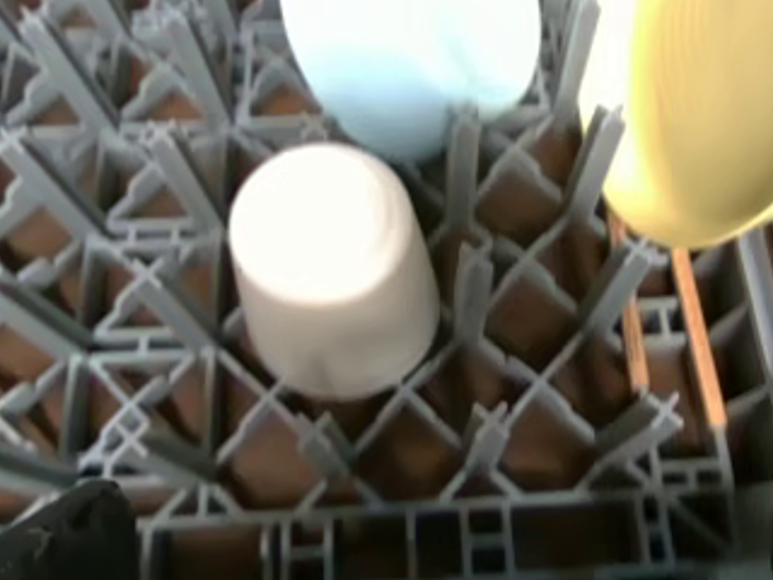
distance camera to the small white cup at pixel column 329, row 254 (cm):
23.9
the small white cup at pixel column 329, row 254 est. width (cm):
6.1
